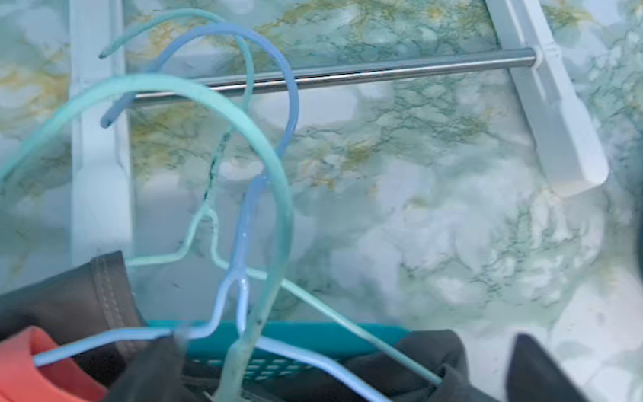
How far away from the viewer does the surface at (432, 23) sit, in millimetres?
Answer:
~471 millimetres.
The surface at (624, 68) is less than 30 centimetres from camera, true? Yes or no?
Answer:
No.
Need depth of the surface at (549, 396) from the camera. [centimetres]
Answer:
~9 centimetres.
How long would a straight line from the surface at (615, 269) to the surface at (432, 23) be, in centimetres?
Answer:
~27 centimetres.
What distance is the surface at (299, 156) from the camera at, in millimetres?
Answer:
~403 millimetres.
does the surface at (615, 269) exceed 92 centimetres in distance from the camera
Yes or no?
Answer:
No.
